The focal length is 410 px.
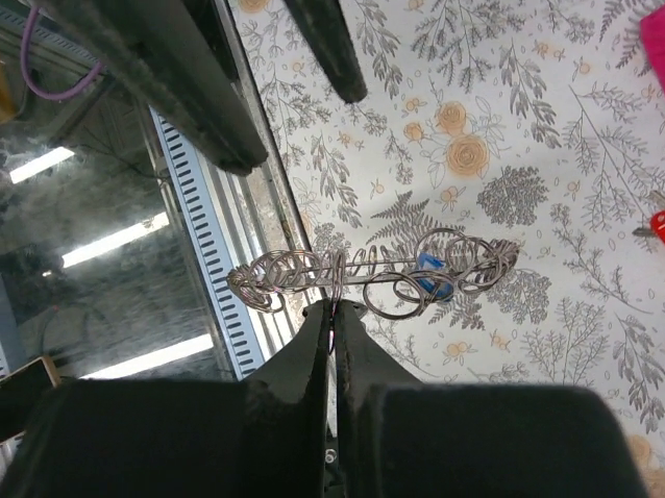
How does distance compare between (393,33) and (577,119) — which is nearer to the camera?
(577,119)

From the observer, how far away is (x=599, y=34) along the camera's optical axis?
36.5 centimetres

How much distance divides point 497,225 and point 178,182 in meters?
0.355

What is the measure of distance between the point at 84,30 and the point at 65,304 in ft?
1.873

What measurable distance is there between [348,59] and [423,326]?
374mm

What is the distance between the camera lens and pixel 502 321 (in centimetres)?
39.7

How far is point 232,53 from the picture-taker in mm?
453

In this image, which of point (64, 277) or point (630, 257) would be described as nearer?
point (630, 257)

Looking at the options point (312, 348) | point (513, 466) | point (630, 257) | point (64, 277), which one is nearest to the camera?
point (513, 466)

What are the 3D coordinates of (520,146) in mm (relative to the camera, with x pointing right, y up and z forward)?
(179, 98, 386)

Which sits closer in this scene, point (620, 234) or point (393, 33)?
point (620, 234)

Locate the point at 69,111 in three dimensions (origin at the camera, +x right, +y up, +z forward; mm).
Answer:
(-331, 173, 513)

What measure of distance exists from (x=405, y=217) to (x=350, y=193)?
6.3 cm

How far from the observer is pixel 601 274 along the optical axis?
373 millimetres

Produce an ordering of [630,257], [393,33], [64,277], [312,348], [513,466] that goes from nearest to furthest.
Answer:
[513,466], [312,348], [630,257], [393,33], [64,277]

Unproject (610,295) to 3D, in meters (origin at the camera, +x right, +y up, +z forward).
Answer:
(0.258, -0.043, 0.372)

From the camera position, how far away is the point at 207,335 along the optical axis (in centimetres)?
47.9

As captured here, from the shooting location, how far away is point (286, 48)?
1.439ft

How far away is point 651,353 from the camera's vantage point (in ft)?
1.201

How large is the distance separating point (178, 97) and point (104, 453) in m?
0.059

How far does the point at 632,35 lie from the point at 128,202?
0.549 m

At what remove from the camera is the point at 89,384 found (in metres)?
0.034

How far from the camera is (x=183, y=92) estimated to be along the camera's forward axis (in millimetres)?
71
